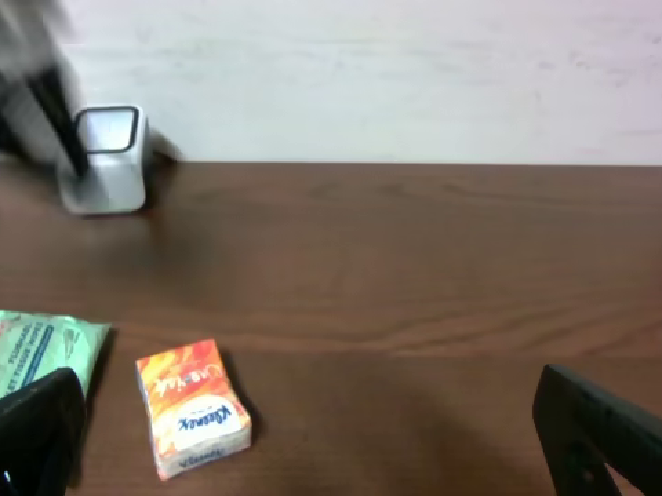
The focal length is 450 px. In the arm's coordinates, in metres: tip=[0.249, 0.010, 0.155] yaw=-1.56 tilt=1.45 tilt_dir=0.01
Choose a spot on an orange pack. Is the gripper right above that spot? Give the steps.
Orange pack: pixel (193, 405)
Going straight down, the gripper lands: below the picture
Error right in the picture ≈ -0.064 m
Error up in the picture ≈ 0.101 m
Picture right, in the arm's axes = (cos(yaw), sin(yaw)) = (cos(-1.56), sin(-1.56)) = (0.011, -1.000)
Picture up, in the arm's axes = (-sin(yaw), cos(yaw)) = (1.000, 0.011)
Move = error right × picture right + error up × picture up = -0.064 × (0.011, -1.000) + 0.101 × (1.000, 0.011) = (0.100, 0.065) m
Target = tip + move = (0.249, 0.010) + (0.100, 0.065) = (0.349, 0.075) m
Distance to move = √(0.100² + 0.065²) = 0.119 m
Lined up (within 0.02 m)? 0.119 ≥ 0.02, so no
